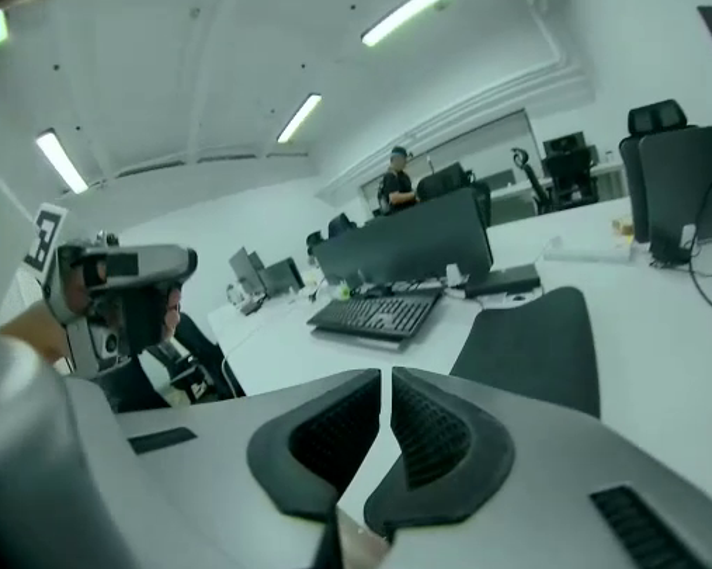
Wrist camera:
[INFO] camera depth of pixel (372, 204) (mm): 4679
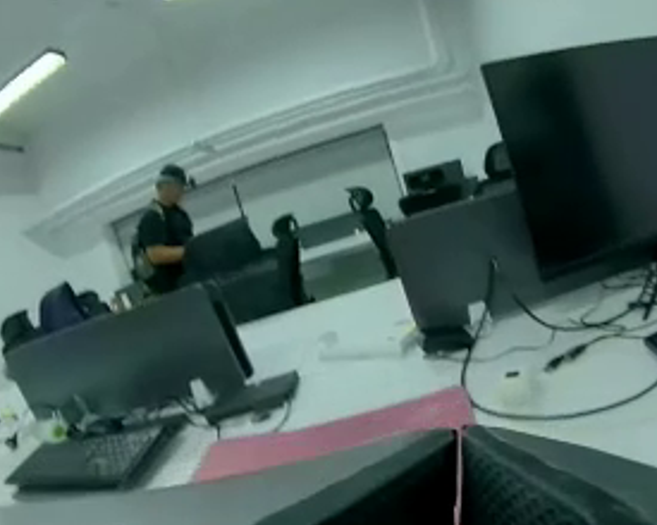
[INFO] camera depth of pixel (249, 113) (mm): 3618
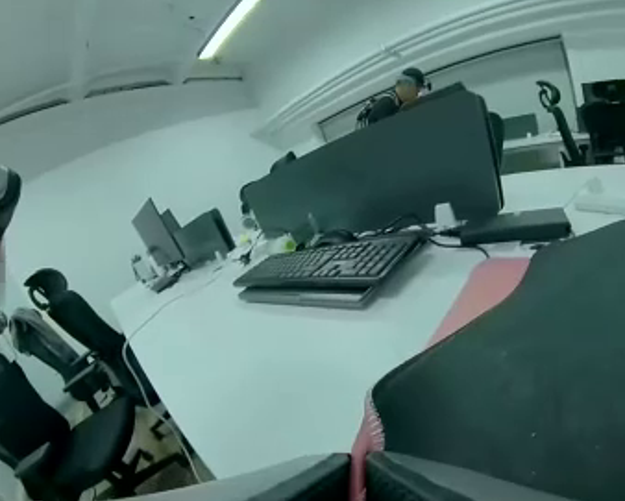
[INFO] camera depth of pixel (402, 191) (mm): 606
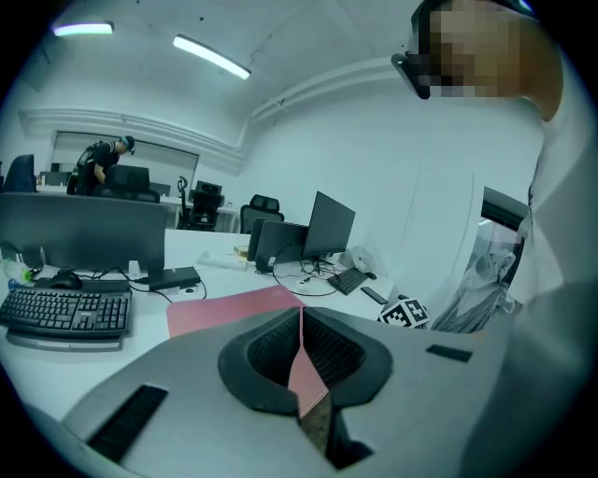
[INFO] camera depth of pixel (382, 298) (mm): 715
